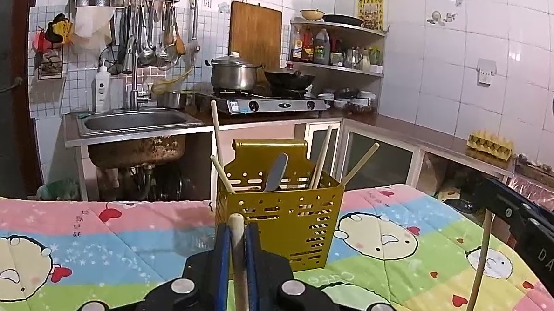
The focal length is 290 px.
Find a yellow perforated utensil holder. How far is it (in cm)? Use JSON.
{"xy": [283, 223], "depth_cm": 34.2}
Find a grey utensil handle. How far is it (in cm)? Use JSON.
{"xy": [275, 172], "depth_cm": 37.2}
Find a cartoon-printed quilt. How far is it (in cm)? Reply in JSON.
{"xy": [51, 260], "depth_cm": 32.9}
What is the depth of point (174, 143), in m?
1.222
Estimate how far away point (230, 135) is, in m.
1.327
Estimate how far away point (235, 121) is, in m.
1.305
